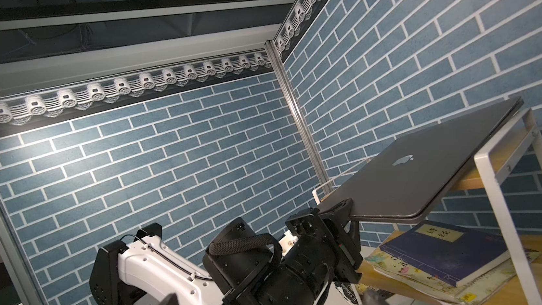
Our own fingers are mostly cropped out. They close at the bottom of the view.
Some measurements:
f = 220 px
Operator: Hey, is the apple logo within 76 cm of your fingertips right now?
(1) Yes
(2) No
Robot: (1)
